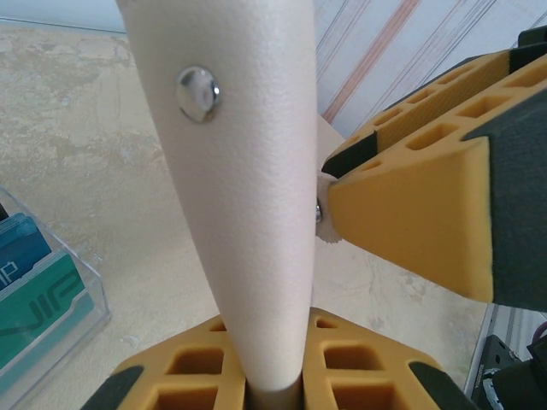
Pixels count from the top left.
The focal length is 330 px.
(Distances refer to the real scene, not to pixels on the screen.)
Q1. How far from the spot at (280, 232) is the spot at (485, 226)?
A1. Between the spot at (485, 226) and the spot at (280, 232), the distance is 0.043m.

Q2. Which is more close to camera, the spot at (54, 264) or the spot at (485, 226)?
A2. From the camera's viewpoint, the closer of the spot at (54, 264) and the spot at (485, 226) is the spot at (485, 226).

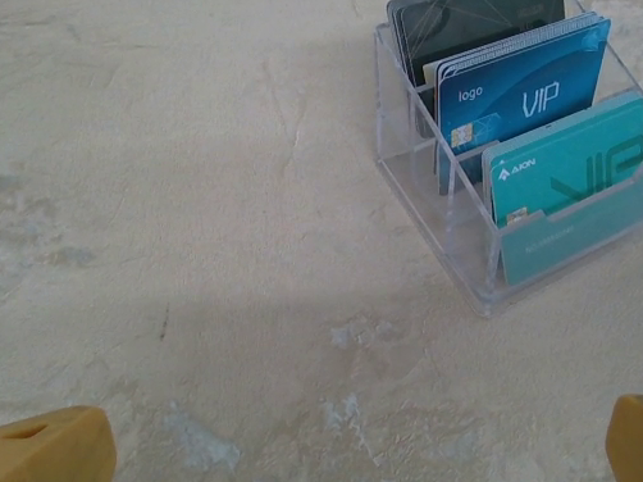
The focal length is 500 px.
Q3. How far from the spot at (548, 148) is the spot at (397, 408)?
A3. Between the spot at (397, 408) and the spot at (548, 148), the distance is 0.122m.

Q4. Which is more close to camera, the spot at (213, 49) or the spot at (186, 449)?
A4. From the camera's viewpoint, the closer of the spot at (213, 49) and the spot at (186, 449) is the spot at (186, 449).

